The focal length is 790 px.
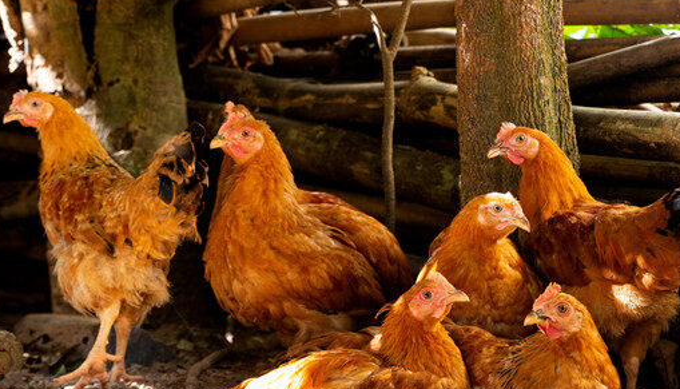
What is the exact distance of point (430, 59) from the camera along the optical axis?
5.99 m

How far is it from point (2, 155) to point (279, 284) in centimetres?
468

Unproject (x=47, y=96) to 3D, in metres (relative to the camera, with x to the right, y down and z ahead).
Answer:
(-1.74, -0.58, 4.86)

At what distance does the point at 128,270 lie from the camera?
4587mm

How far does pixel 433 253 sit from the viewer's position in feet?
14.4

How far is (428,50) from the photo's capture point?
601cm

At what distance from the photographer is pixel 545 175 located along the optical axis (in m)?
4.12

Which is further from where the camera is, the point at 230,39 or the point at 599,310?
the point at 230,39

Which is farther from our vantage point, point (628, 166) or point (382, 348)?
point (628, 166)

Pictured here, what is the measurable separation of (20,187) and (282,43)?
2.76 metres

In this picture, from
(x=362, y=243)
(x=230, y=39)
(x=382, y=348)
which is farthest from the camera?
(x=230, y=39)

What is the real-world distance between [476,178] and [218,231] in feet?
4.80

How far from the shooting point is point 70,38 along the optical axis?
5.38 meters

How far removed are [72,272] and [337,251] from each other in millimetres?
1536

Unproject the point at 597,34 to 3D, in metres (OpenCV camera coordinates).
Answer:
(2.09, -1.30, 6.37)

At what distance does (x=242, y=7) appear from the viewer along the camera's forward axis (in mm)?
5704

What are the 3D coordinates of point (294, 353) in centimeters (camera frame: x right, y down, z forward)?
(-23, 80, 402)

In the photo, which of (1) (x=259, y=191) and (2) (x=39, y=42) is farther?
(2) (x=39, y=42)

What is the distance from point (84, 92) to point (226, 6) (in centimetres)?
118

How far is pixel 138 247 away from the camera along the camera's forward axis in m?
4.54

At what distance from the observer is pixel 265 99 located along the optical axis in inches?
243

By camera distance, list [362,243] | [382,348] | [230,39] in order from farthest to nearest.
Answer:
[230,39], [362,243], [382,348]

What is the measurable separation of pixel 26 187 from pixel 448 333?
16.1ft
